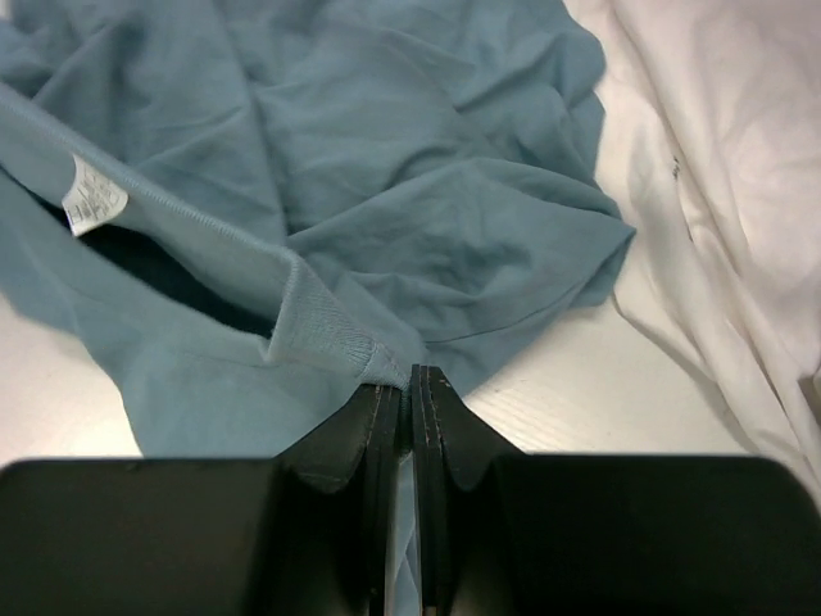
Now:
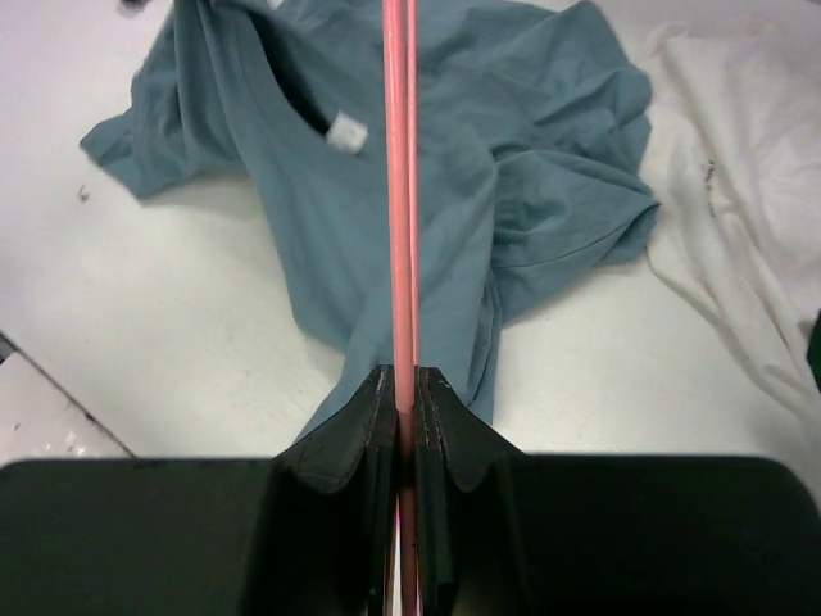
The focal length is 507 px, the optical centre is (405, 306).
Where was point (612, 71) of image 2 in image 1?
[554, 32]
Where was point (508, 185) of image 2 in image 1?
[436, 212]
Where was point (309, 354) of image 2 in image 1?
hidden
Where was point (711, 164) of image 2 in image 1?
[676, 163]
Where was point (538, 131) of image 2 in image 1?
[465, 124]
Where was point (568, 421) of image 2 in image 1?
hidden
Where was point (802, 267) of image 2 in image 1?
[787, 297]
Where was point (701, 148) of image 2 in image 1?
[666, 141]
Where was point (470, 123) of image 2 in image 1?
[370, 118]
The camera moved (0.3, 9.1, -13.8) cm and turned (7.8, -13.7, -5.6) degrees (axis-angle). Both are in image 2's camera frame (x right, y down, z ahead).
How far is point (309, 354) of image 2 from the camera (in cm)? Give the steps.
Same point in image 1: hidden, so can't triangulate
Depth by eye: about 42.2 cm
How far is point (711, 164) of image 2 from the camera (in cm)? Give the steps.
Same point in image 1: (676, 163)
Lens distortion: small
Corrected for the turn = (676, 163) rotated by (-7.8, 13.7, 5.6) degrees = (860, 254)
Shift in x = 860 - 711 = 149 px
Pixels from centre = 860 - 405 = 455 px
Depth = (focal length * move right - pixels from centre * move ahead) / shift = (507 * 0.3 - 455 * (-13.8)) / 149 = (152.1 - (-6279)) / 149 = 6431.1 / 149 = 43.2 cm
